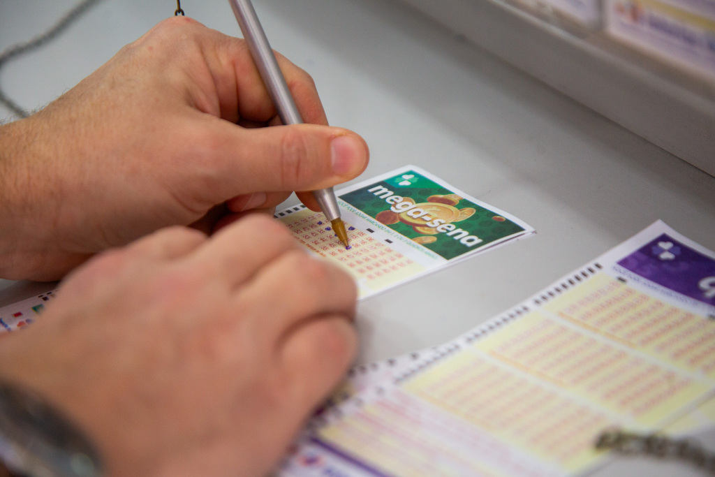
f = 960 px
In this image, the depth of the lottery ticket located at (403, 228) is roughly 36 cm.
